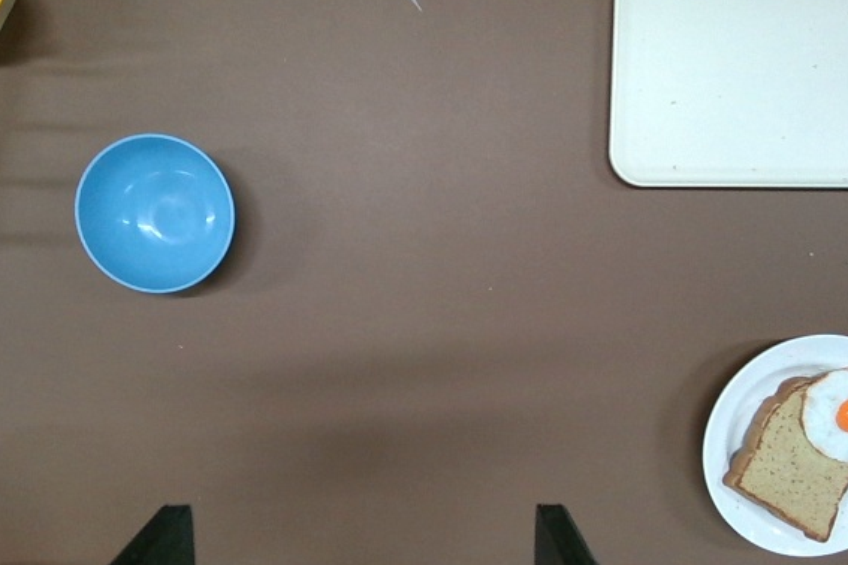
Input: What's the range from the camera to the glossy blue bowl at x=153, y=201 (centimetres)?
Output: 52.5 centimetres
Input: so is the glossy blue bowl at x=153, y=201 left of the tool tip or what
Return a boolean.
Output: true
